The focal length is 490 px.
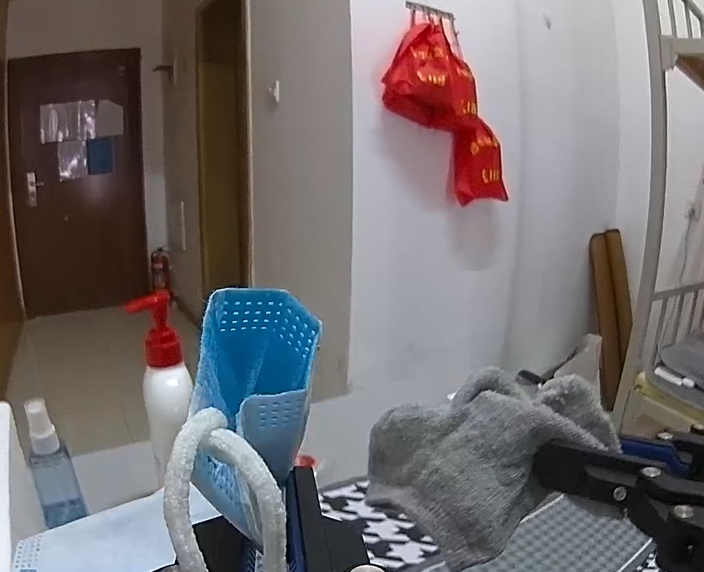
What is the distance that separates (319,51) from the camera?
148.3 cm

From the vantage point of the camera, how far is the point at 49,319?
3.167 metres

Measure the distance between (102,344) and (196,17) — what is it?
2091 mm

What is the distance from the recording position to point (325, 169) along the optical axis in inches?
60.81

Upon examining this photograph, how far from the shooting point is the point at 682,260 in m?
1.949

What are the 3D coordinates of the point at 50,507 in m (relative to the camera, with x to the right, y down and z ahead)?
(-0.236, 0.173, 0.307)

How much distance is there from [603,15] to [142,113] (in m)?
3.165

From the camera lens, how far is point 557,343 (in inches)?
85.81

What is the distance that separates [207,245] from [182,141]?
0.784 metres

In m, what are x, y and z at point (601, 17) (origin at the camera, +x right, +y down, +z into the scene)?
(1.279, -1.354, 1.956)

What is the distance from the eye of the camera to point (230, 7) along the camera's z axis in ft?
7.107

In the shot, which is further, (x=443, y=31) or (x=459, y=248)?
(x=459, y=248)

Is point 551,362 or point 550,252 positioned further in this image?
point 551,362

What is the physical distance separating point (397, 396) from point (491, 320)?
1.328 meters

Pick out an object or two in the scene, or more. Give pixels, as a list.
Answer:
- folded blue face mask (258, 382)

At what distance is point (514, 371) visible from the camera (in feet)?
6.666

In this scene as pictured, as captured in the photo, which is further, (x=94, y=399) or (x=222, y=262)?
(x=222, y=262)

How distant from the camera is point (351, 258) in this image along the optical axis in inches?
58.36
